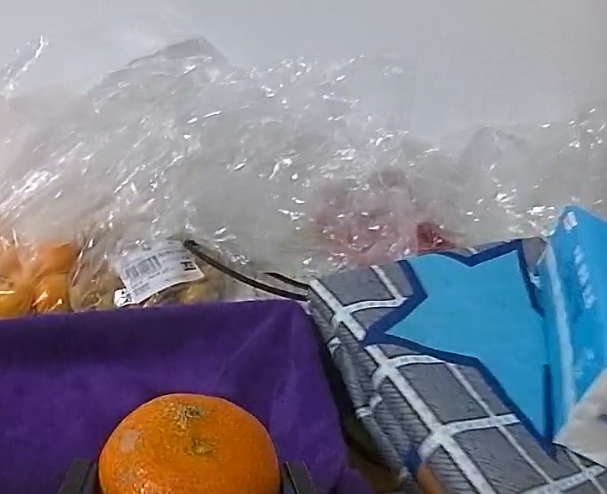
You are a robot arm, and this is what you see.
When pixel 85,137 and pixel 489,384 are compared by camera distance, the farther is pixel 85,137.
When pixel 408,224 and pixel 544,479 are compared by camera distance, the farther is pixel 408,224.
When pixel 335,49 and pixel 202,460 are compared by camera distance, the farther is pixel 335,49.
The direct distance between pixel 544,479 and pixel 85,137 works out to 39.2 centimetres.
The camera depth at pixel 453,12 is 41.2 centimetres.
The 3D distance between pixel 408,224 and pixel 453,12 comes to 20.3 centimetres.
